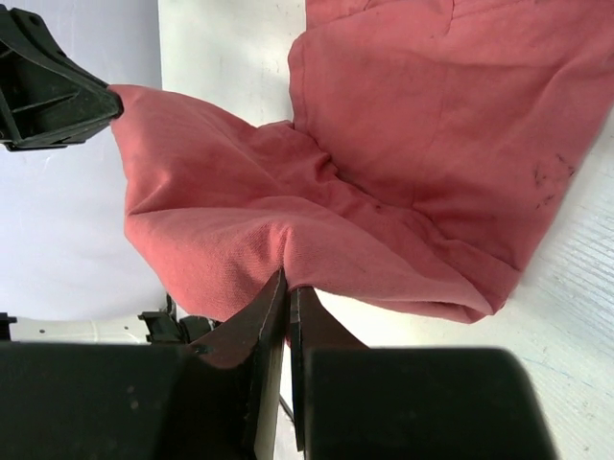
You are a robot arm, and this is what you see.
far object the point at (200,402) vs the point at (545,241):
point at (545,241)
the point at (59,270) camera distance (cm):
83.0
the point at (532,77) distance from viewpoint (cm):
19.0
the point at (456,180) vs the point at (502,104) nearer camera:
point at (502,104)
